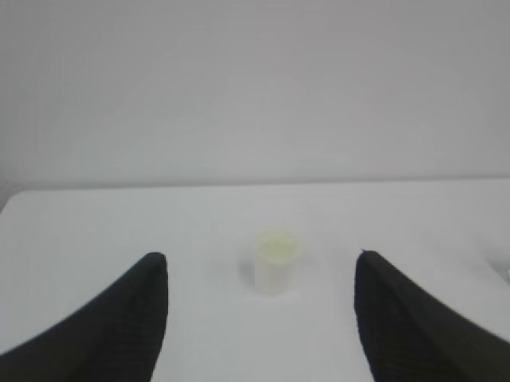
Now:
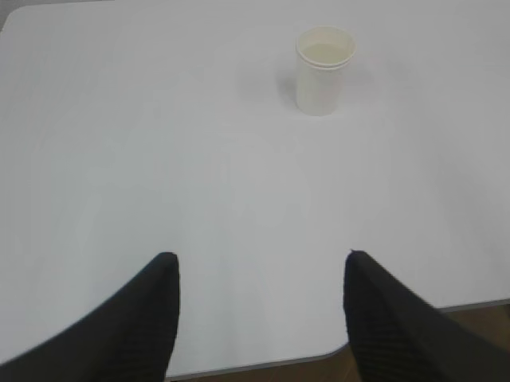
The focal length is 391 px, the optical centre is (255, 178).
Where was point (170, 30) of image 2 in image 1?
[151, 214]
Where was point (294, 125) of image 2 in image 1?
[253, 305]
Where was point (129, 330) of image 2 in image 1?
on the gripper
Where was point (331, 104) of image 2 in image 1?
[284, 287]
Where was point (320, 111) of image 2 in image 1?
[275, 292]
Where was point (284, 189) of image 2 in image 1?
[244, 371]
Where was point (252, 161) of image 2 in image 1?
[215, 342]
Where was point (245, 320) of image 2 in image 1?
out of view
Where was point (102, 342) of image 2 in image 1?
on the gripper
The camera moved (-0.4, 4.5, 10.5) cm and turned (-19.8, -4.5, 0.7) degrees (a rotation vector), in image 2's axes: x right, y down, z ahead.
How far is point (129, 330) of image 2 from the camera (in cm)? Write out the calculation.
Match in image 1: it moves with the camera, so can't triangulate
Estimated depth ~ 7.7 cm
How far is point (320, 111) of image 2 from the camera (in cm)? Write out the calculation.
Match in image 1: (275, 292)
Lens distortion: small
With the camera's turn undone = (275, 292) rotated by (19.8, 4.5, -0.7) degrees = (305, 154)
Disparity in y = 154 - 111 = 43 px
Pixels from centre = 154 - 178 = -24 px
Depth = (focal length * move down - pixels from centre * move ahead) / disparity = (391 * 4.5 - (-24) * 10.5) / 43 = (1759.5 - (-252)) / 43 = 2011.5 / 43 = 46.8 cm
